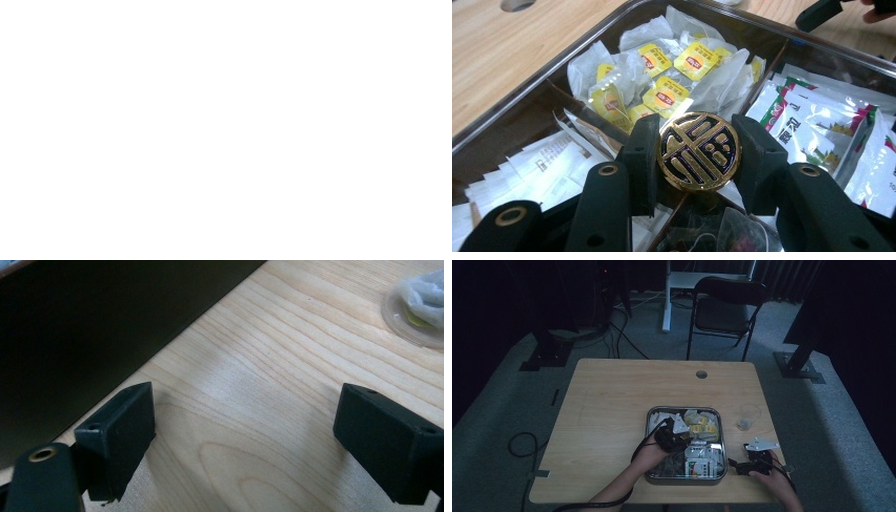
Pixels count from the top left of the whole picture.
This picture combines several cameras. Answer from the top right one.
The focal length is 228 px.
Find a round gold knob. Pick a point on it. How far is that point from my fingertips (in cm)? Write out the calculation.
Where the fingertips would meet: at (693, 140), depth ≈ 11.4 cm
Round gold knob: at (698, 151), depth ≈ 8.4 cm
Forward = object depth - fingertip depth = 8.4 - 11.4 = -3.0 cm
Right of the fingertips ≈ -0.1 cm
Down from the fingertips ≈ 0.2 cm
Straight-line distance = sqrt(forward^2 + right^2 + down^2) = sqrt((-3.0)^2 + (-0.1)^2 + 0.2^2) = 3.0 cm
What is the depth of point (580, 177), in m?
0.151
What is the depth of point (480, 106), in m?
0.222
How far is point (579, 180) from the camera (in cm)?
15.0
